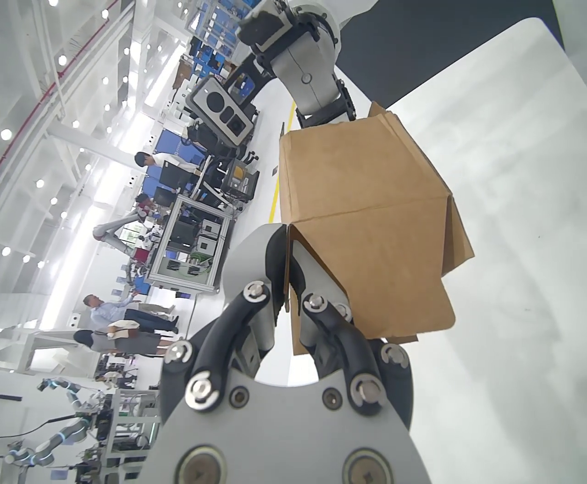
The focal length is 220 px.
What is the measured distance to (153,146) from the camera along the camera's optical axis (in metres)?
7.318

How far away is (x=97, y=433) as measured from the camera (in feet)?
8.156

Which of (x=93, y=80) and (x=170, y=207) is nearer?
(x=170, y=207)

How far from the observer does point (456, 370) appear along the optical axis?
0.287 metres

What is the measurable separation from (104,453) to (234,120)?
4.138 meters

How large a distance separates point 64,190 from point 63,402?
6010 mm

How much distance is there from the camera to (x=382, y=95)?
1052 mm

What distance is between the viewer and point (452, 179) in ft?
1.213

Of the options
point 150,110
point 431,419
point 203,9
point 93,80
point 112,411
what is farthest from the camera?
point 150,110

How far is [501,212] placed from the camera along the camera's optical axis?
0.298m

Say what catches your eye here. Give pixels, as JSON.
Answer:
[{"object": "carton wall", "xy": [342, 247]}]

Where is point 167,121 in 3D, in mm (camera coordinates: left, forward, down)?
(3953, 7094, -4103)

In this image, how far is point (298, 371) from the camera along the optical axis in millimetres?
534

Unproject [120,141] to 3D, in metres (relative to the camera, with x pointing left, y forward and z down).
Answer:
(5.549, 7.049, -3.452)

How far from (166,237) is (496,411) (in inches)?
126.66

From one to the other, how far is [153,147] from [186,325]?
6.506 m

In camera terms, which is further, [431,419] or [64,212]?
[64,212]

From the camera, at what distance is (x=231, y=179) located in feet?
10.020
